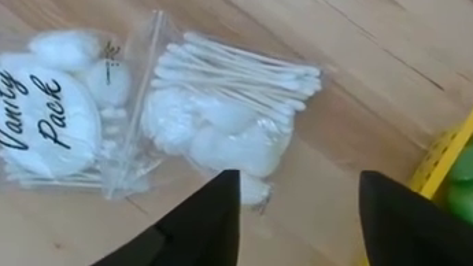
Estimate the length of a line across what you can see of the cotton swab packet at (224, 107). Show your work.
Physical size ≈ 8.5 cm
Endpoints: (143, 68), (291, 140)
Size in the image = √((291 - 143)² + (140 - 68)²) = 165 px
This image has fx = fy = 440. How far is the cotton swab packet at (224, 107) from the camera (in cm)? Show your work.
Distance from the camera = focal length × physical size / size in the image = 440 × 8.5 / 165 = 22.7 cm
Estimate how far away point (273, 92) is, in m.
0.23
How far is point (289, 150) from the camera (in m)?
0.24
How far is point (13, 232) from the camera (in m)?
0.26
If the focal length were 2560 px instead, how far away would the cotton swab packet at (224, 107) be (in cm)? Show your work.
Distance from the camera = focal length × physical size / size in the image = 2560 × 8.5 / 165 = 131.9 cm
